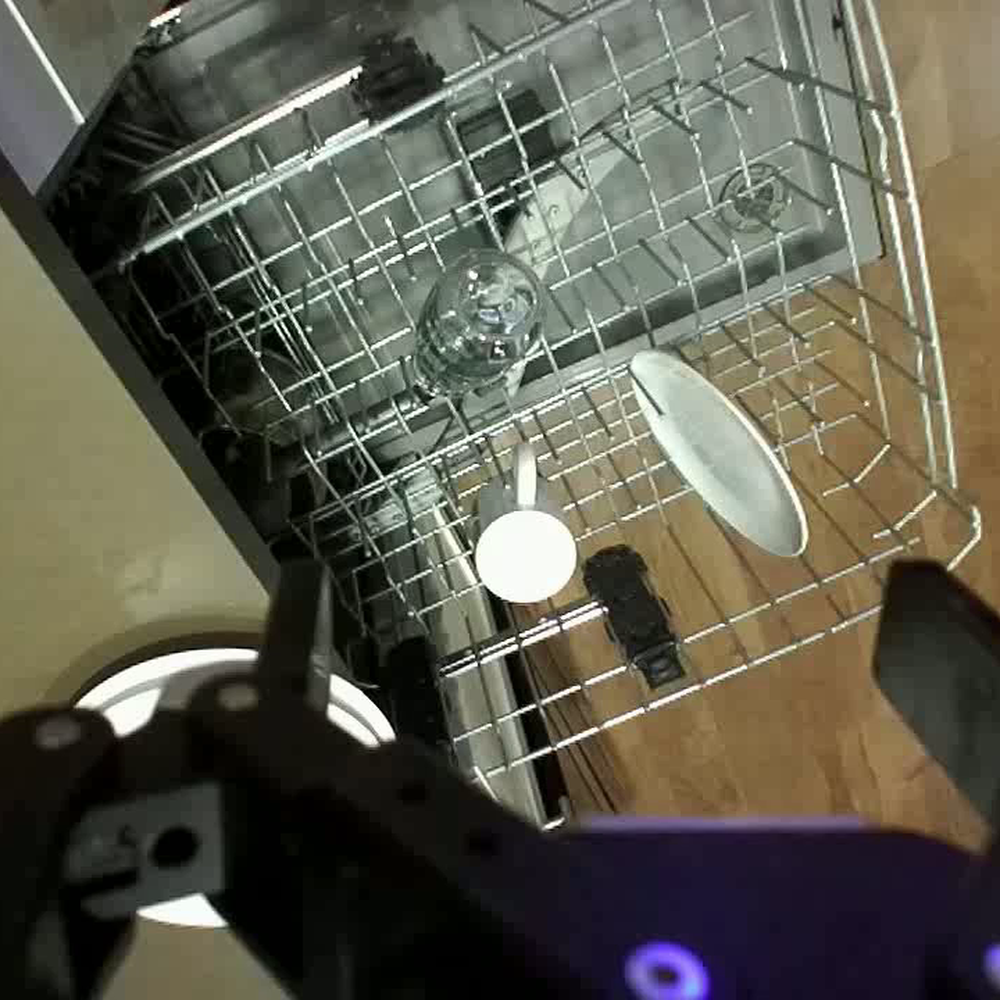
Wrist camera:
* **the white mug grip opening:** 7.5 centimeters
